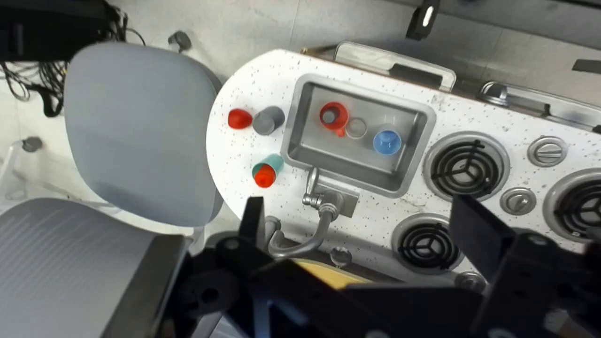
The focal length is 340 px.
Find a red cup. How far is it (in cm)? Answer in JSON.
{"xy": [342, 112], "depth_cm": 63.8}
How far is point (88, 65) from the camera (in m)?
0.894
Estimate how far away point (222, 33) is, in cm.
124.2
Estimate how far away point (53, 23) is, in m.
1.296
